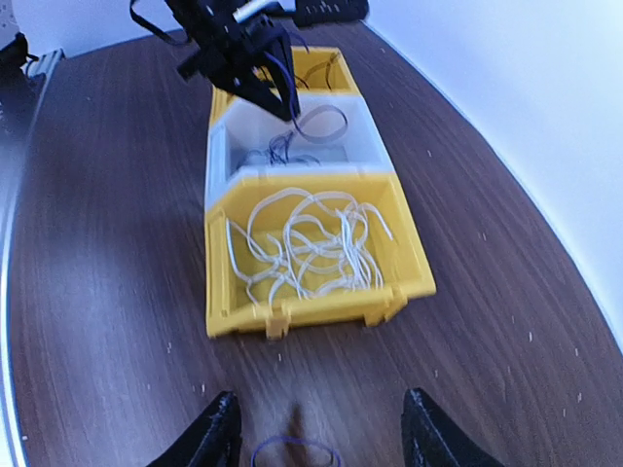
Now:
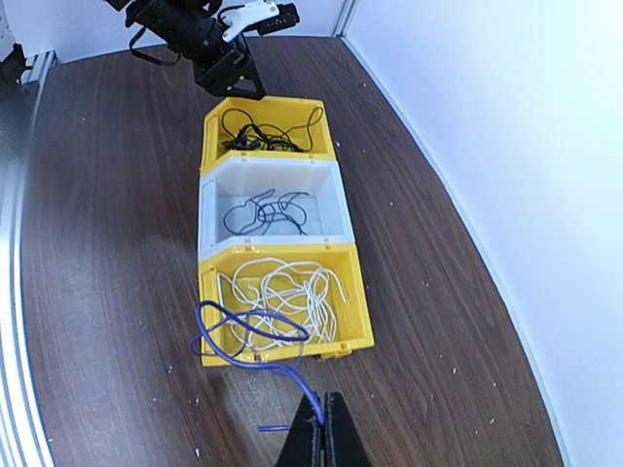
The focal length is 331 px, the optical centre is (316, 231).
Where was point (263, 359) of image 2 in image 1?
[285, 312]
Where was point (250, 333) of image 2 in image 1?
[271, 293]
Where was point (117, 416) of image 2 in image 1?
[102, 409]
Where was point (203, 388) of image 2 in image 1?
[212, 370]
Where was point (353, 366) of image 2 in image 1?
[408, 334]
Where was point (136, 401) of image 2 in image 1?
[126, 389]
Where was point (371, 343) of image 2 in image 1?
[431, 288]
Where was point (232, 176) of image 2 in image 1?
[245, 124]
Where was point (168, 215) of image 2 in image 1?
[174, 174]
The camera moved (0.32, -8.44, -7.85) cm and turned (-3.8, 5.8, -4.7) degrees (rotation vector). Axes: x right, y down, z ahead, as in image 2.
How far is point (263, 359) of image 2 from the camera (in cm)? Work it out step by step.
In image 1: (285, 312)
Lens distortion: too large to triangulate
Depth: about 29.8 cm
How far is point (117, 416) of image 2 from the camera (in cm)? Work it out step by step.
In image 1: (102, 409)
Lens distortion: too large to triangulate
Depth: about 28.6 cm
